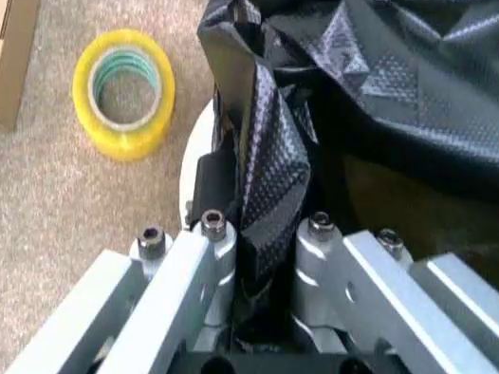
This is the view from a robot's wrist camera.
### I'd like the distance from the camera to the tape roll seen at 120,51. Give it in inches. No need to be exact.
15 inches

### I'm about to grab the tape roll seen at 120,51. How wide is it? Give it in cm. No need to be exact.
12 centimetres

